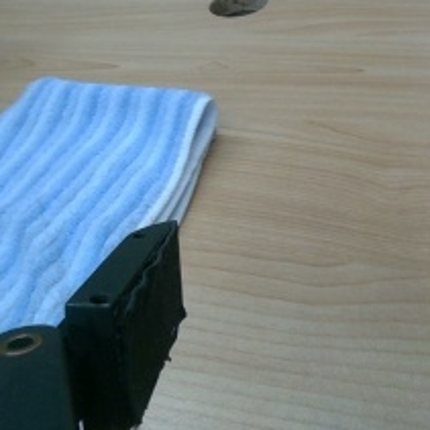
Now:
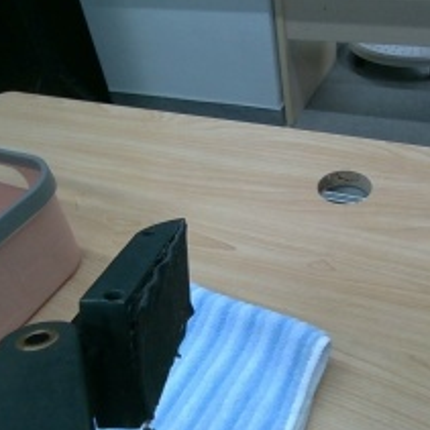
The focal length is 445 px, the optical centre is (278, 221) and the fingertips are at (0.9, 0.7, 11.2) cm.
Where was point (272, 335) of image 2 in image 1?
[149, 107]
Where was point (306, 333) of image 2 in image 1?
[187, 95]
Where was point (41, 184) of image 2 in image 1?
out of view
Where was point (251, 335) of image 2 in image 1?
[127, 115]
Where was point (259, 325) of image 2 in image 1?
[135, 101]
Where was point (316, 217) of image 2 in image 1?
[208, 30]
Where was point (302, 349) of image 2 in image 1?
[182, 111]
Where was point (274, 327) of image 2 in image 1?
[151, 99]
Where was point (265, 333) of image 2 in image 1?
[142, 107]
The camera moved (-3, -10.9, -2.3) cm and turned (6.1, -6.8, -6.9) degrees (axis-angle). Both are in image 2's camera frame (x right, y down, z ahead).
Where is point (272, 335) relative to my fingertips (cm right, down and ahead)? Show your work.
Match in image 1: (149, 107)
Lens distortion: small
Corrected for the turn = (149, 107) rotated by (-6.1, 6.8, 6.9) degrees = (218, 148)
Shift in y = 148 - 335 = -187 px
Pixels from centre = 148 - 221 = -73 px
Depth = (focal length * move down - pixels from centre * move ahead) / shift = (445 * (-10.9) - (-73) * (-2.3)) / (-187) = (-4850.5 - 167.9) / (-187) = -5018.4 / (-187) = 26.8 cm
Right of the camera = (x - centre x) * depth / focal length = (272 - 278) * 26.8 / 445 = -0.4 cm
Down from the camera = (y - centre y) * depth / focal length = (335 - 221) * 26.8 / 445 = 6.9 cm
Offset = (right, down, depth) - fingertips = (-0.4, 6.9, 26.8) - (0.9, 0.7, 11.2) = (-1.3, 6.2, 15.6) cm
Would closing now pinch that exact spot? no
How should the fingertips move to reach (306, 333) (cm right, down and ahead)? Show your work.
Match in image 1: (187, 95)
Lens distortion: small
Corrected for the turn = (187, 95) rotated by (-6.1, 6.8, 6.9) degrees = (255, 140)
Shift in y = 140 - 333 = -193 px
Pixels from centre = 140 - 221 = -81 px
Depth = (focal length * move down - pixels from centre * move ahead) / shift = (445 * (-10.9) - (-81) * (-2.3)) / (-193) = (-4850.5 - 186.3) / (-193) = -5036.8 / (-193) = 26.1 cm
Right of the camera = (x - centre x) * depth / focal length = (306 - 278) * 26.1 / 445 = 1.6 cm
Down from the camera = (y - centre y) * depth / focal length = (333 - 221) * 26.1 / 445 = 6.6 cm
Offset = (right, down, depth) - fingertips = (1.6, 6.6, 26.1) - (0.9, 0.7, 11.2) = (0.7, 5.9, 14.9) cm
Would closing now pinch that exact spot? no
